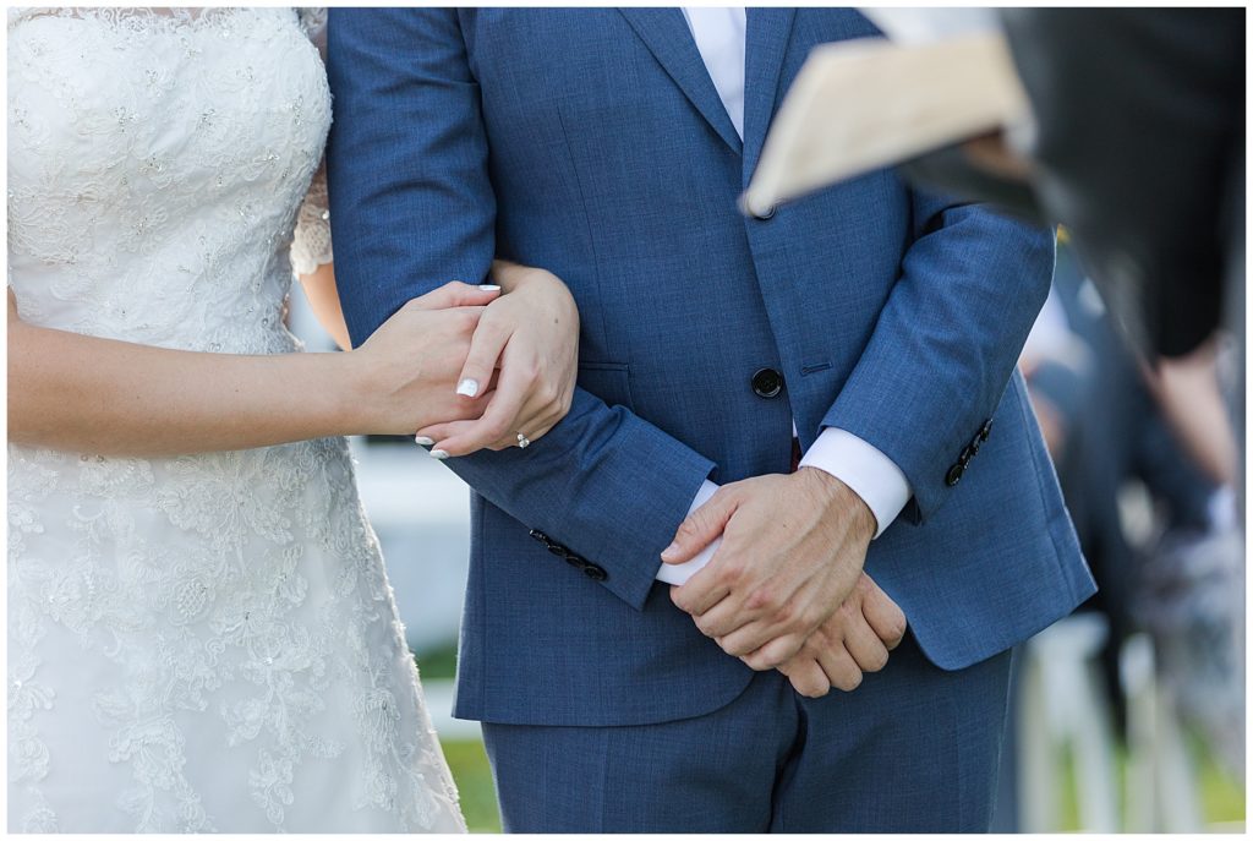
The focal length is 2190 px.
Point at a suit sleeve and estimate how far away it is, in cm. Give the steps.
Location: (453, 239)
Edge pixels: (332, 12), (643, 599)
Apparent span = sqrt((643 - 332)^2 + (599 - 12)^2) = 664 px
True span ≈ 46.6 cm
Distance = focal length * true span / apparent span = 2190 * 46.6 / 664 = 153.7 cm
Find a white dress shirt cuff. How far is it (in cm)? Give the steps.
Location: (862, 473)
Edge pixels: (819, 436), (903, 507)
Apparent span = sqrt((903 - 819)^2 + (507 - 436)^2) = 110 px
True span ≈ 7.6 cm
Distance = focal length * true span / apparent span = 2190 * 7.6 / 110 = 151.3 cm
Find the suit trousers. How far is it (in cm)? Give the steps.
Location: (776, 758)
Edge pixels: (498, 788), (1001, 736)
Apparent span = sqrt((1001 - 498)^2 + (788 - 736)^2) = 506 px
True span ≈ 36.5 cm
Distance = focal length * true span / apparent span = 2190 * 36.5 / 506 = 158.0 cm
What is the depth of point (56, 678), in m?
1.494
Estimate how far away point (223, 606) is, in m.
1.555
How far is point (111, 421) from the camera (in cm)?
147.2
